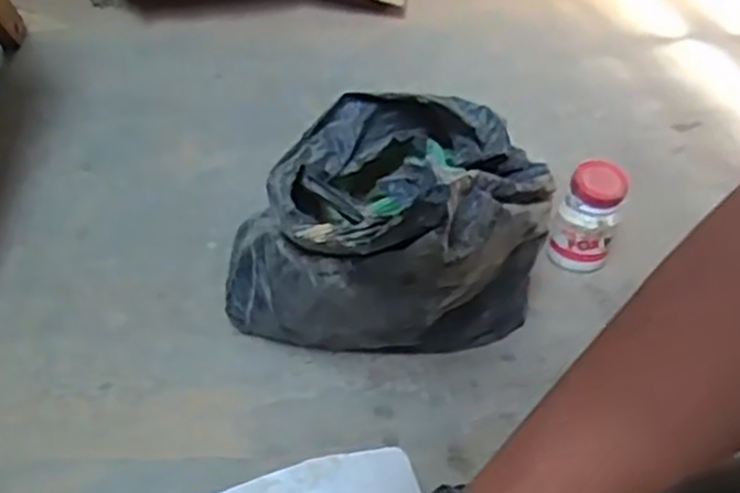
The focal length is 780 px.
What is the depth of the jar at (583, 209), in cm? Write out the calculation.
Opposite edges: (607, 160), (569, 270)
True span: about 11.5 cm
Apparent span = sqrt((607 - 569)^2 + (270 - 160)^2) = 116 px
Depth = focal length * true span / apparent span = 780 * 11.5 / 116 = 77.3 cm
